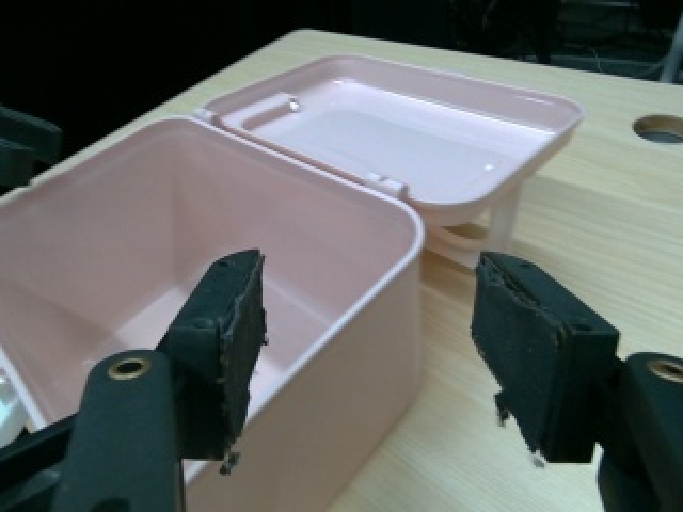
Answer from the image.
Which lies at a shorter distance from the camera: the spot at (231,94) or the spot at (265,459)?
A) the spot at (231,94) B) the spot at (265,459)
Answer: B
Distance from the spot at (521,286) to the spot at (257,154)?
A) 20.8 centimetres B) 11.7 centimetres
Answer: A
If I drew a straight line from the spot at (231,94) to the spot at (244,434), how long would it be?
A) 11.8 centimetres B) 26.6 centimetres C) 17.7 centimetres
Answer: B
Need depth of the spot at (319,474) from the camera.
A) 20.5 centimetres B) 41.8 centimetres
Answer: A
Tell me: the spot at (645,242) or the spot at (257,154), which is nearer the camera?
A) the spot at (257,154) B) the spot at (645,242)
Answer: A
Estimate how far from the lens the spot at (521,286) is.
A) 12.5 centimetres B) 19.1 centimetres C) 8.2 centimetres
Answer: C
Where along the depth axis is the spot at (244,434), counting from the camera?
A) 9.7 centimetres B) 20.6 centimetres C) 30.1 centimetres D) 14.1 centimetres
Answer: D
